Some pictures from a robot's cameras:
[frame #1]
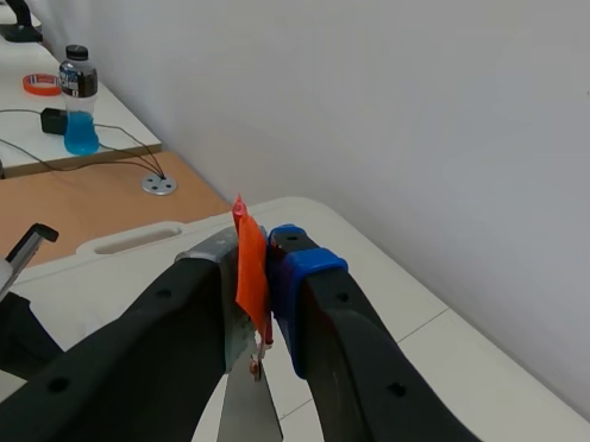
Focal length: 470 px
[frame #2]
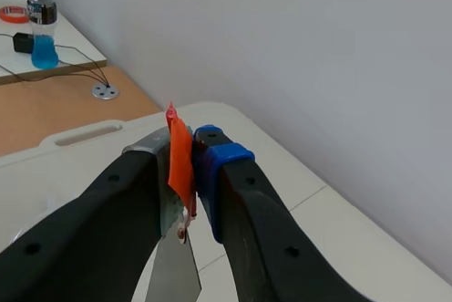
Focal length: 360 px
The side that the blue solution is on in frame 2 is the left.
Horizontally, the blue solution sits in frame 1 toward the left.
